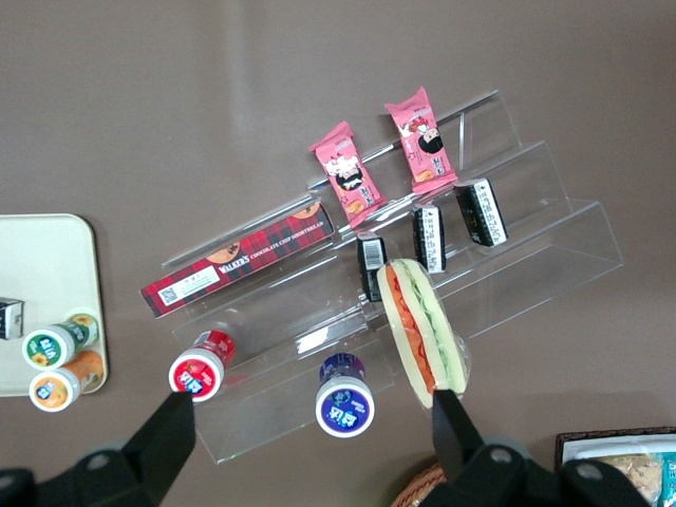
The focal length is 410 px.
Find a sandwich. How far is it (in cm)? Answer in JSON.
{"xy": [424, 332], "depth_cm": 38.3}
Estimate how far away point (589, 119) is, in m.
0.573
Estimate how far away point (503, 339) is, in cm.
61.5
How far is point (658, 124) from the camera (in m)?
0.576
